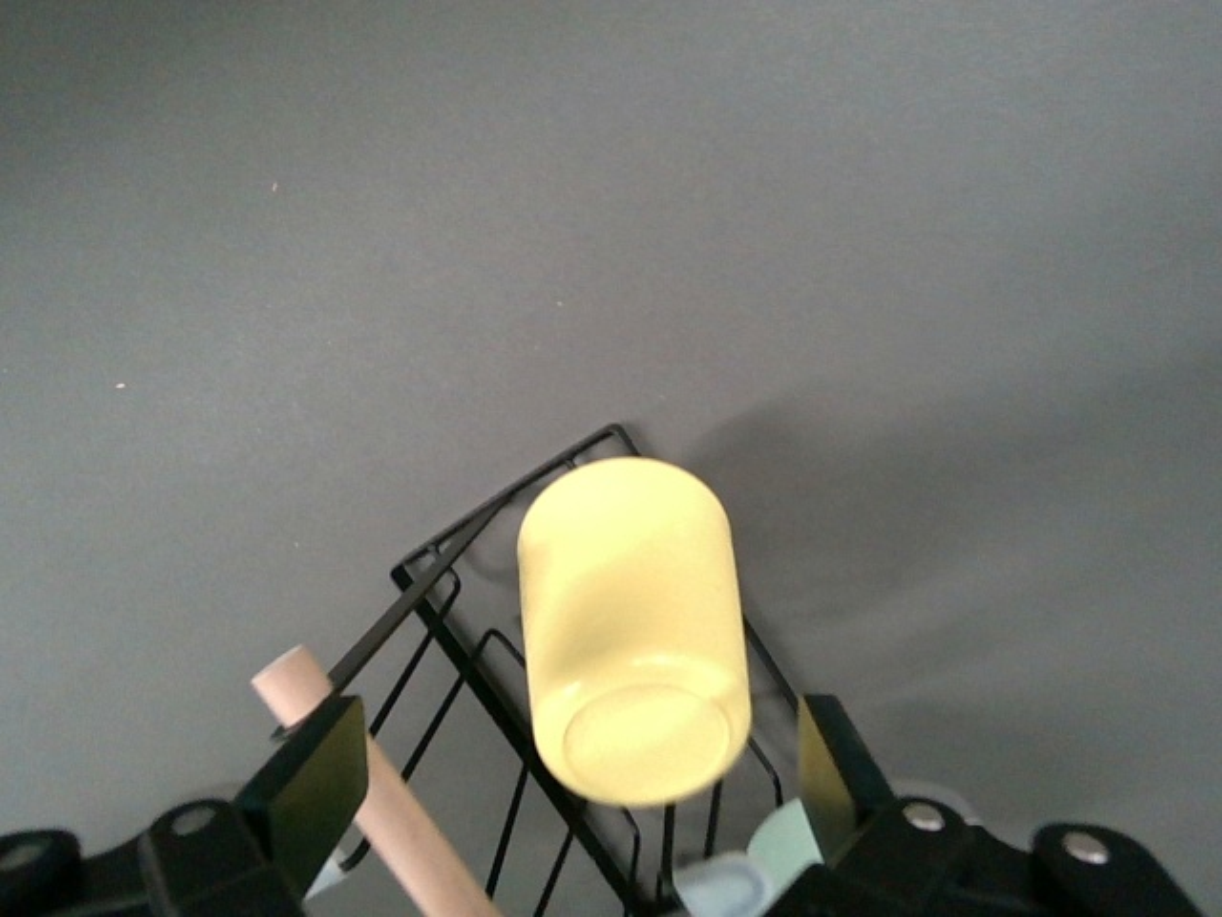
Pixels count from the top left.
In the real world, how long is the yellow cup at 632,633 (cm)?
Around 9.6 cm
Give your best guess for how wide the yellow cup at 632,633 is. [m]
Around 0.061 m
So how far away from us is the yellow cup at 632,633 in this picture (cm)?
Around 18.4 cm
